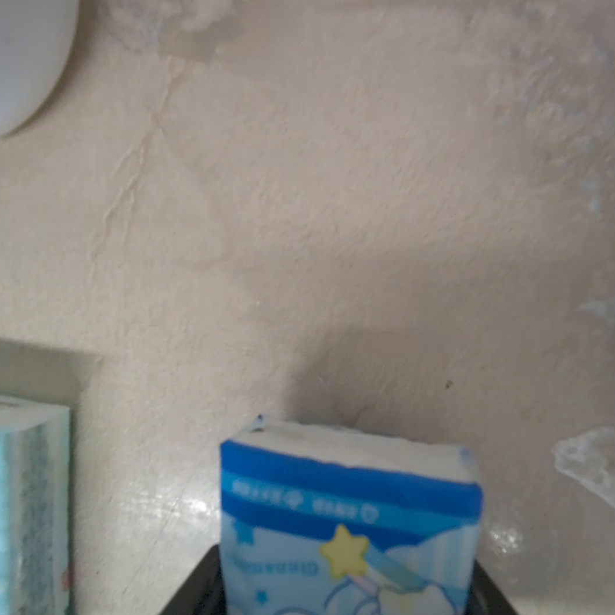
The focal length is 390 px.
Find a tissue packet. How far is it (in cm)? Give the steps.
Pixel: (350, 514)
Edge pixels: (220, 557), (474, 559)
Apparent size = √((474 − 220)² + (559 − 557)²) = 254 px
Real size ≈ 4.6 cm
Depth = focal length × real size ÷ apparent size = 390 × 4.6 ÷ 254 = 7.1 cm
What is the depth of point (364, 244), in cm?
10.8
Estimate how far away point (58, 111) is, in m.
0.113
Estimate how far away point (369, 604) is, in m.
0.069
